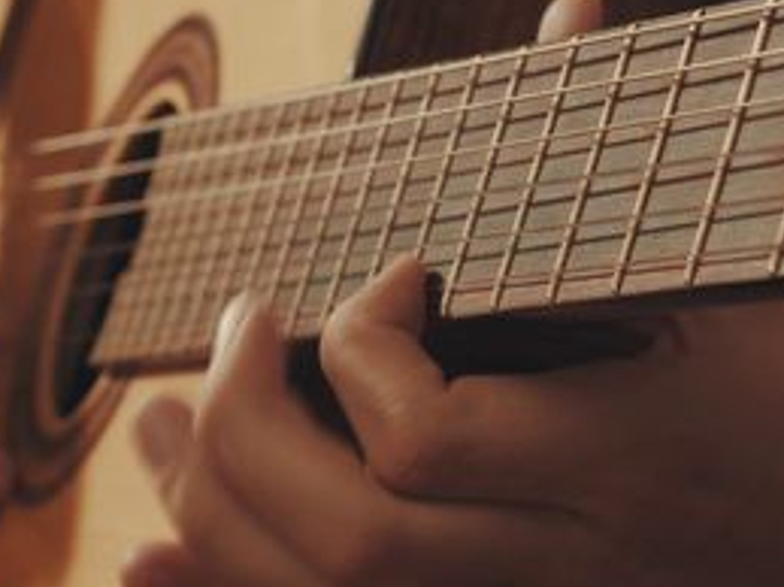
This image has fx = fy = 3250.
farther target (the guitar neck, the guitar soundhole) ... the guitar soundhole
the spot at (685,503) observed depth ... 630 mm
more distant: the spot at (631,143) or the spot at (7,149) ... the spot at (7,149)
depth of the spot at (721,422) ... 618 mm
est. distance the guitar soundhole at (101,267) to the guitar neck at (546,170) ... 232 mm
